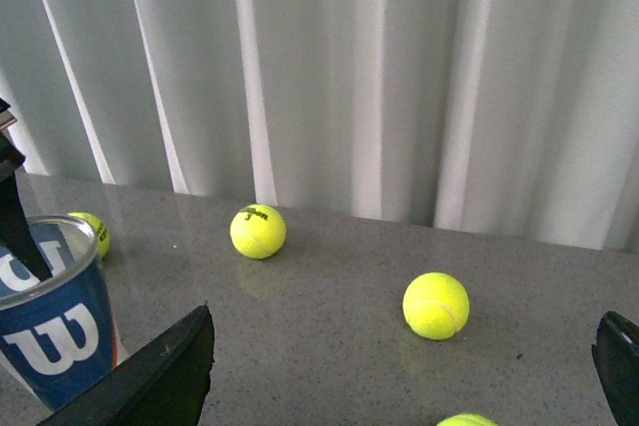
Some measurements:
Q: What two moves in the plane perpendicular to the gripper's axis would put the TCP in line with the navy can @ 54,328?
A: Left: 17.5 cm, down: 10.6 cm.
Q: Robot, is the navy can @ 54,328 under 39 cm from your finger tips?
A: Yes.
